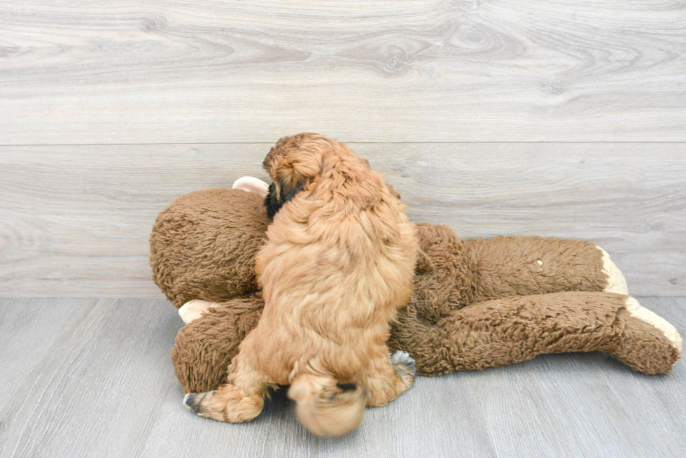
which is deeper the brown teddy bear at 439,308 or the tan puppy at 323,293 the brown teddy bear
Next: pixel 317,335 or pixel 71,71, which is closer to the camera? pixel 317,335
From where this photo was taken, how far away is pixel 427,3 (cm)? ~85.6 centimetres
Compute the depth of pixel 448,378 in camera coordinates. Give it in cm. ~82.6 centimetres
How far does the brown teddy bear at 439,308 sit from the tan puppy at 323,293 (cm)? ~20.1 centimetres
